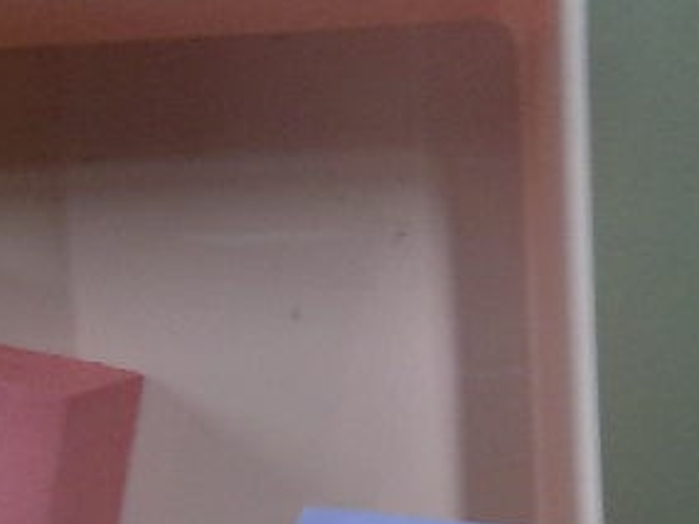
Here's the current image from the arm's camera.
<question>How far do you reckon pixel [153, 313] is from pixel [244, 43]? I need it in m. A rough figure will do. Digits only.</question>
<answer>0.09</answer>
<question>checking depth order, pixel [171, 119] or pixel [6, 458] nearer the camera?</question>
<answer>pixel [6, 458]</answer>
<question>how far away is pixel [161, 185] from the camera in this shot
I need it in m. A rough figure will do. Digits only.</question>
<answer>0.35</answer>
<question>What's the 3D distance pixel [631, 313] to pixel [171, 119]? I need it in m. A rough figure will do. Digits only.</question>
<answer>0.15</answer>
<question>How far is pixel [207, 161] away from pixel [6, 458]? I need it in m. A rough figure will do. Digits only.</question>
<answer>0.11</answer>
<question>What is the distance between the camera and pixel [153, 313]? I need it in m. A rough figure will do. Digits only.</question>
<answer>0.35</answer>
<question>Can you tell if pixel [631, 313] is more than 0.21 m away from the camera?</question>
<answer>yep</answer>
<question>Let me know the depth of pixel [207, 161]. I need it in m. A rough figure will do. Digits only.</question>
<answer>0.35</answer>
